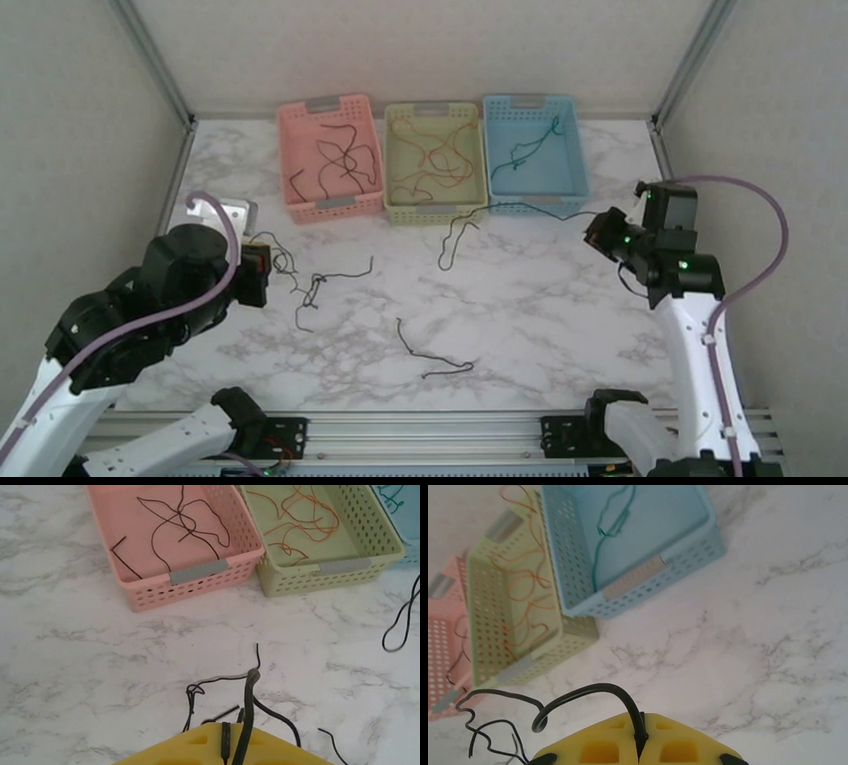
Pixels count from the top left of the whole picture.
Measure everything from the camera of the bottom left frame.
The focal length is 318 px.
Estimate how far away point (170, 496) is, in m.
0.574
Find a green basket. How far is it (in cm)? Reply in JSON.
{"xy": [322, 571], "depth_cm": 43.5}
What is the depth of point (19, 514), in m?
0.533
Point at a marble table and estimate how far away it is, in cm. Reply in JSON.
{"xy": [63, 693], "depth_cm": 41.3}
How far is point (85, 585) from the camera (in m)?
0.485
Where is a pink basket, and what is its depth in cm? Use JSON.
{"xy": [169, 589], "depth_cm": 44.4}
